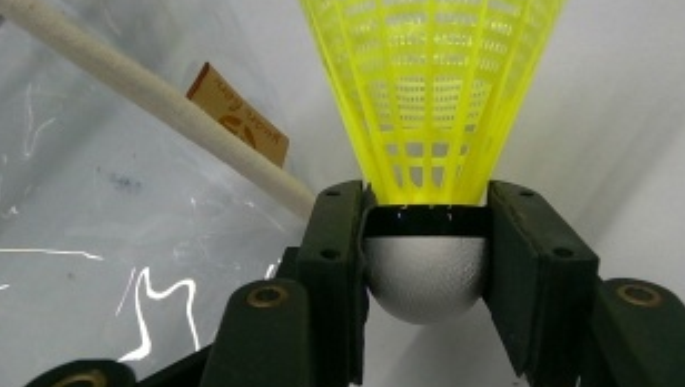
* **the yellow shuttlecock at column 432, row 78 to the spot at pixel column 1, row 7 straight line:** 0.076 m
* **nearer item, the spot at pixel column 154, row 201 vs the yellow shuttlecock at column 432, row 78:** the yellow shuttlecock at column 432, row 78
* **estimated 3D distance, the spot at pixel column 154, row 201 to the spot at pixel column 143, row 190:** 0.008 m
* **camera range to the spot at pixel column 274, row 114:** 0.176 m
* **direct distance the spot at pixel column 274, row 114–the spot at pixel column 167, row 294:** 0.070 m
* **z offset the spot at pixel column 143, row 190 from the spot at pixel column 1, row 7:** 0.086 m
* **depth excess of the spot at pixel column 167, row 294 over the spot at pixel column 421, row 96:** 0.076 m
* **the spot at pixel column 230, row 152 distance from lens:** 0.114 m
